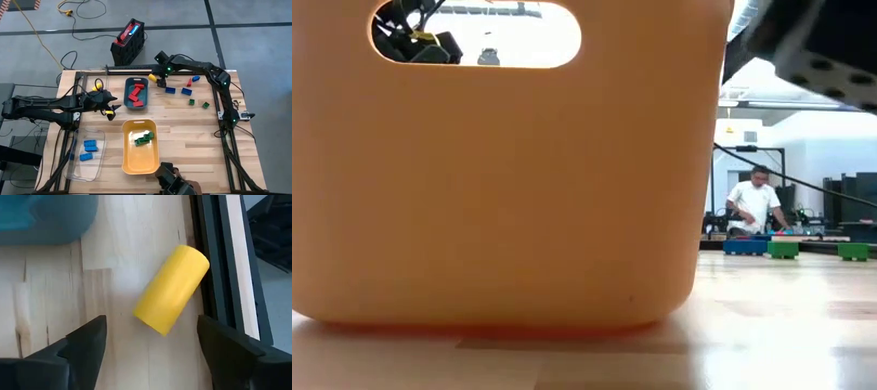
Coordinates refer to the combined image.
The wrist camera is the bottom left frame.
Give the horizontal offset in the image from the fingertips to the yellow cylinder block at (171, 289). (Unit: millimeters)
Should be 13 millimeters to the right.
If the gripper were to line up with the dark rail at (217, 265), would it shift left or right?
Looks like right.
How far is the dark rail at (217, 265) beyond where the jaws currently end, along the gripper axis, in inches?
1.1 inches in the pointing direction.
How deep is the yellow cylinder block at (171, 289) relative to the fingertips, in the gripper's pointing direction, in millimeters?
Still 9 millimeters.
